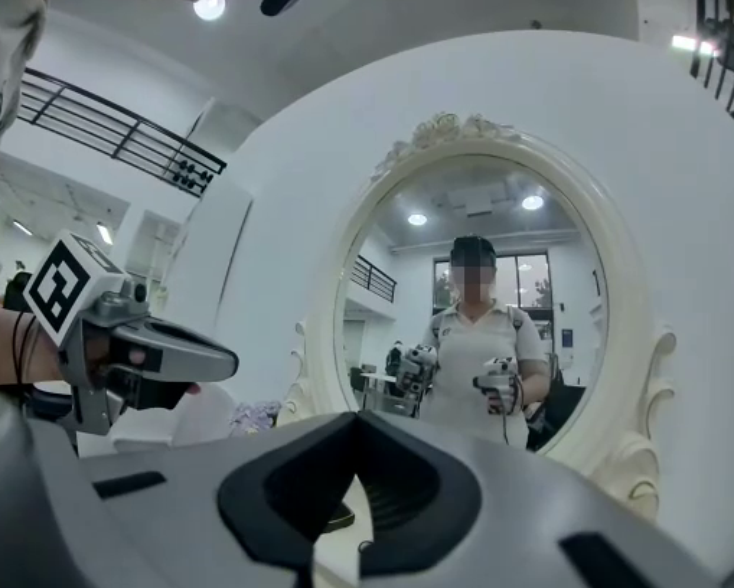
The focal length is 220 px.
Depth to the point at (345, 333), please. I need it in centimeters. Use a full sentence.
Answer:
The point at (345, 333) sits 44.1 centimeters from the camera.
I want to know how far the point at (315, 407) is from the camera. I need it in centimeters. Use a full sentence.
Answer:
The point at (315, 407) sits 35.7 centimeters from the camera.
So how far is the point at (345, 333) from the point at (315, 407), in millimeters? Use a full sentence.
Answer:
The direct distance between the point at (345, 333) and the point at (315, 407) works out to 157 millimeters.
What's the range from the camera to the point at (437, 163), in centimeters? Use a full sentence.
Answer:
The distance between the lens and the point at (437, 163) is 40.7 centimeters.
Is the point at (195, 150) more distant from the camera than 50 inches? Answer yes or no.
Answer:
Yes.
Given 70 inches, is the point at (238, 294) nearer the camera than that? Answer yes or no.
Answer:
Yes.
